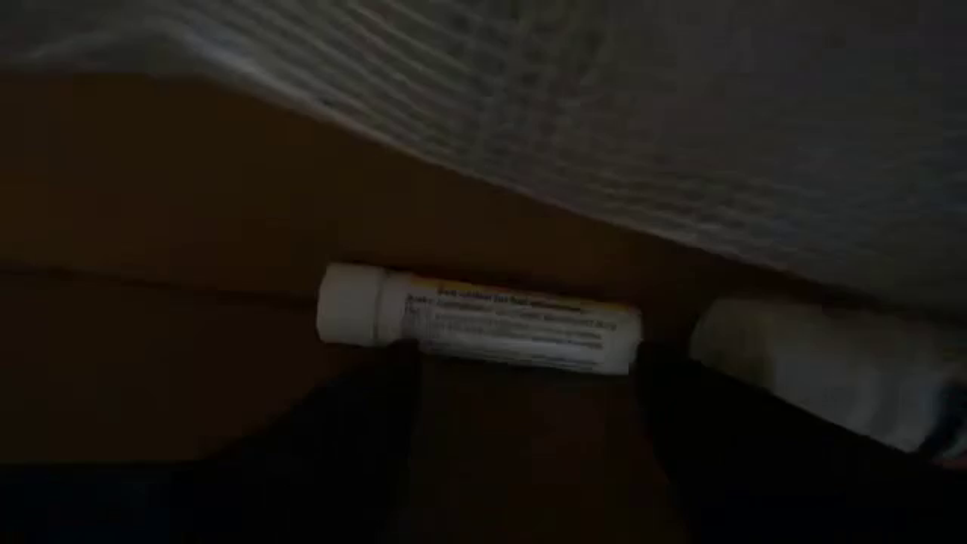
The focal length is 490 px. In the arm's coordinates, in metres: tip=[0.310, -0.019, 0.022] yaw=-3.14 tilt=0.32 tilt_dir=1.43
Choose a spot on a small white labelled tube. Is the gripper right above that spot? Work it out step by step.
Small white labelled tube: at (476, 321)
Where the gripper would land: (532, 356)
Offset right in the picture: about -0.012 m
Offset up in the picture: about 0.008 m
Picture right, in the arm's axes = (cos(yaw), sin(yaw)) = (cos(-3.14), sin(-3.14)) = (-1.000, -0.002)
Picture up, in the arm's axes = (-sin(yaw), cos(yaw)) = (0.002, -1.000)
Move = offset right * picture right + offset up * picture up = -0.012 * (-1.000, -0.002) + 0.008 * (0.002, -1.000) = (0.012, -0.008) m
Goal = tip + move = (0.310, -0.019) + (0.012, -0.008) = (0.322, -0.027) m
Distance to move = sqrt(0.012^2 + (-0.008)^2) = 0.014 m
Lined up (within 0.02 m)? 0.014 < 0.02, so yes
